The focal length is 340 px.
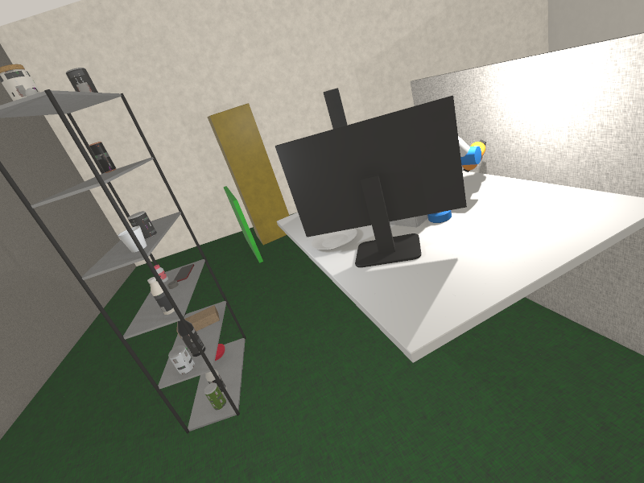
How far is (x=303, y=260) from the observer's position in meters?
2.848

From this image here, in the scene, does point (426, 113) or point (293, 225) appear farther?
point (293, 225)

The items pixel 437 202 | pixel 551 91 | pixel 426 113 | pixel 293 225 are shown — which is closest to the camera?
pixel 426 113

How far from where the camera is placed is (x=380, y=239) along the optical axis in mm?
1122

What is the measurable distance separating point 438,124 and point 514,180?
0.637 metres

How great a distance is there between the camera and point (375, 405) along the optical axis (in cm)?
143.9

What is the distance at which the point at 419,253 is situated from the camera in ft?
3.530

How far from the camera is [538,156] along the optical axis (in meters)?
1.346

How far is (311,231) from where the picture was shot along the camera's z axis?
3.892 feet

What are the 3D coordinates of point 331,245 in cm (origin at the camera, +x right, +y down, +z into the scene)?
(3.7, 1.7, 133.1)

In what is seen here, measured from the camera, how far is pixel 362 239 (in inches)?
51.54

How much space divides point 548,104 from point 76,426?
8.992ft

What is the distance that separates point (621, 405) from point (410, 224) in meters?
0.943

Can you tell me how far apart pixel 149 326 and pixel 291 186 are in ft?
2.783

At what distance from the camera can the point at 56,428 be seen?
189.3 centimetres

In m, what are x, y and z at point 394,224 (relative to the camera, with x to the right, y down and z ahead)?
(0.286, -0.069, 1.339)

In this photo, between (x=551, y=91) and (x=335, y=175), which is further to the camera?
(x=551, y=91)

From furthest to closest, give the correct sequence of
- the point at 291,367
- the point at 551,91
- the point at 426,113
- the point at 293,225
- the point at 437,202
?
the point at 291,367, the point at 293,225, the point at 551,91, the point at 437,202, the point at 426,113

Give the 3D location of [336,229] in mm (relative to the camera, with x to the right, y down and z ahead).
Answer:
(49, -40, 1165)

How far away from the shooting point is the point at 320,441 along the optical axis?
1.366 m

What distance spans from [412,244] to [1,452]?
2.480 m

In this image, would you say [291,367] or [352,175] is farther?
[291,367]

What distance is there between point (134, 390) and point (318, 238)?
153.3cm
